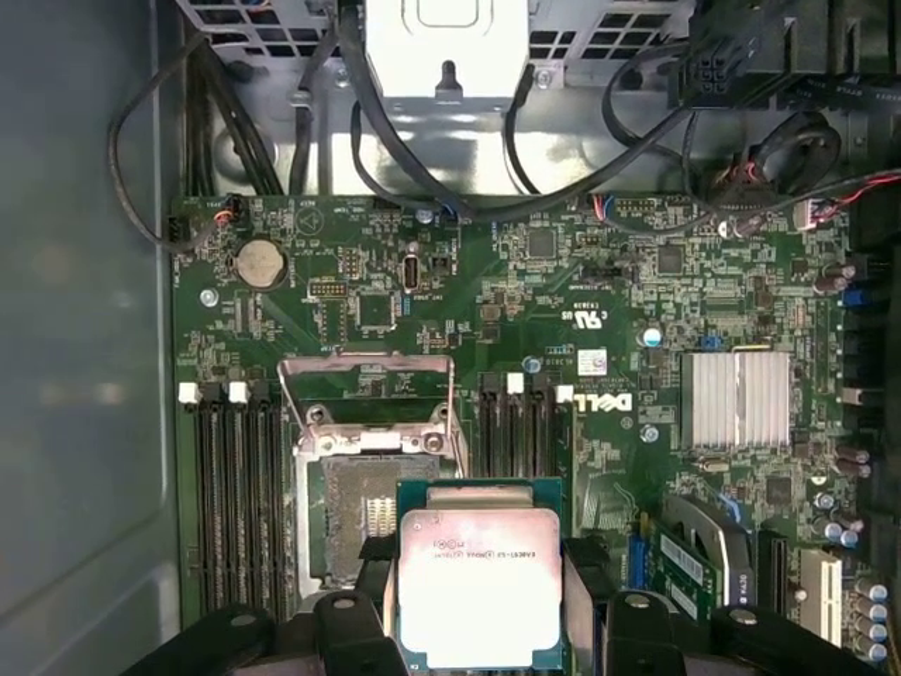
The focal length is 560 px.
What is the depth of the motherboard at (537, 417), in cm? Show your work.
Physical span ≈ 30.0 cm
Endpoints: (178, 406), (841, 427)
Apparent span = √((841 - 178)² + (427 - 406)²) = 663 px
Depth = focal length · physical span / apparent span = 560 · 30.0 / 663 = 25.3 cm
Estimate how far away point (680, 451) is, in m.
0.256
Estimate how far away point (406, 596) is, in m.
0.143
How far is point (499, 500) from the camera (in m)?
0.150
